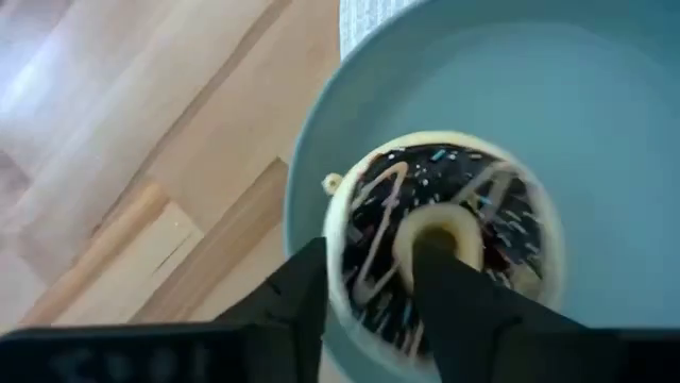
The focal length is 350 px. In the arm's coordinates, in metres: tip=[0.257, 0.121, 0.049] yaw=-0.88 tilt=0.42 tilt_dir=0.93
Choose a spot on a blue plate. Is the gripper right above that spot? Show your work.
Blue plate: pixel (595, 118)
Going straight down, the gripper lands at: (374, 254)
Gap right in the picture: about 0.088 m
Gap up in the picture: about 0.052 m
Picture right, in the arm's axes = (cos(yaw), sin(yaw)) = (cos(-0.88), sin(-0.88)) = (0.637, -0.771)
Picture up, in the arm's axes = (-sin(yaw), cos(yaw)) = (0.771, 0.637)
Move = gap right * picture right + gap up * picture up = 0.088 * (0.637, -0.771) + 0.052 * (0.771, 0.637) = (0.096, -0.035) m
New position = tip + move = (0.257, 0.121) + (0.096, -0.035) = (0.353, 0.086) m
Distance to move = sqrt(0.096^2 + (-0.035)^2) = 0.102 m
Lined up (within 0.02 m)? 0.102 >= 0.02, so no
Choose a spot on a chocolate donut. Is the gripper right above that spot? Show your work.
Chocolate donut: pixel (441, 239)
Going straight down, the gripper lands at: (374, 254)
Gap right in the picture: about 0.021 m
Gap up in the picture: about 0.005 m
Picture right, in the arm's axes = (cos(yaw), sin(yaw)) = (cos(-0.88), sin(-0.88)) = (0.637, -0.771)
Picture up, in the arm's axes = (-sin(yaw), cos(yaw)) = (0.771, 0.637)
Move = gap right * picture right + gap up * picture up = 0.021 * (0.637, -0.771) + 0.005 * (0.771, 0.637) = (0.017, -0.013) m
New position = tip + move = (0.257, 0.121) + (0.017, -0.013) = (0.274, 0.108) m
Distance to move = sqrt(0.017^2 + (-0.013)^2) = 0.021 m
Lined up (within 0.02 m)? 0.021 >= 0.02, so no
